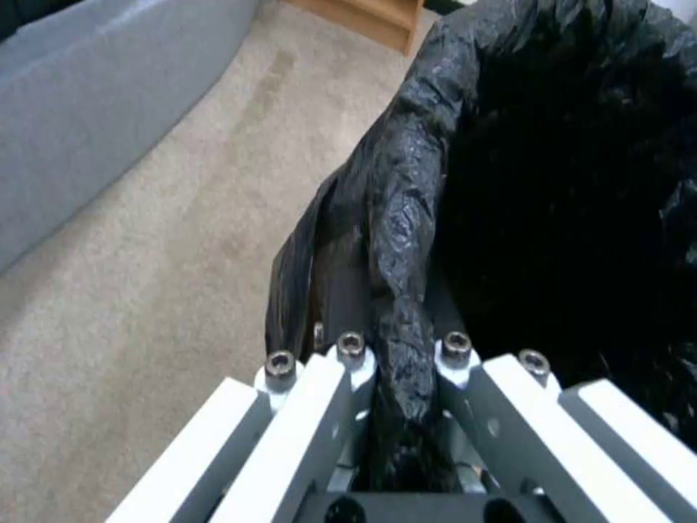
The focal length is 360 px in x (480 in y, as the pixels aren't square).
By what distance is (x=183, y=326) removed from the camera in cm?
46.7

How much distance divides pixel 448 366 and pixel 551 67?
0.402ft

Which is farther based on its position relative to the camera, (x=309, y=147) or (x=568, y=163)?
(x=309, y=147)

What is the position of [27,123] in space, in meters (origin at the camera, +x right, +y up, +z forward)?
(-0.371, 0.119, 0.404)

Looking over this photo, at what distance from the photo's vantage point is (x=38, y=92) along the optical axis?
405mm

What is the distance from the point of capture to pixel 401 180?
0.113 meters

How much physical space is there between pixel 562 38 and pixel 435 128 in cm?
7.6

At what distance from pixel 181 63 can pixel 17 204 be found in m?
0.294

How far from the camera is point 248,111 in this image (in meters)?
0.717

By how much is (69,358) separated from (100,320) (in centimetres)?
4.5

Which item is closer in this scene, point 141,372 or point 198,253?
point 141,372

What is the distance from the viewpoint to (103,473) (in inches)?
14.53

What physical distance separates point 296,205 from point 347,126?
228mm

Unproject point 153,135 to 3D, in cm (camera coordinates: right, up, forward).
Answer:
(-33.2, 15.9, 59.6)

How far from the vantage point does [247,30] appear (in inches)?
33.07

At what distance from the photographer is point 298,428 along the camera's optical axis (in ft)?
0.236

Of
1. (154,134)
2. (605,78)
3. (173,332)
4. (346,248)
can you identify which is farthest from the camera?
(154,134)

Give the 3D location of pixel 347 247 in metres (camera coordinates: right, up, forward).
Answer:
(-0.001, 0.004, 0.123)

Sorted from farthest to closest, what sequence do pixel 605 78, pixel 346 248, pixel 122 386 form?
pixel 122 386 → pixel 605 78 → pixel 346 248

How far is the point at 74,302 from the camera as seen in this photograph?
447 mm

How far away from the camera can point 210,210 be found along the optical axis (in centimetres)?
57.2

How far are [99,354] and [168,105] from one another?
0.339 meters

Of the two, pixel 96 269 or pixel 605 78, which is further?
pixel 96 269
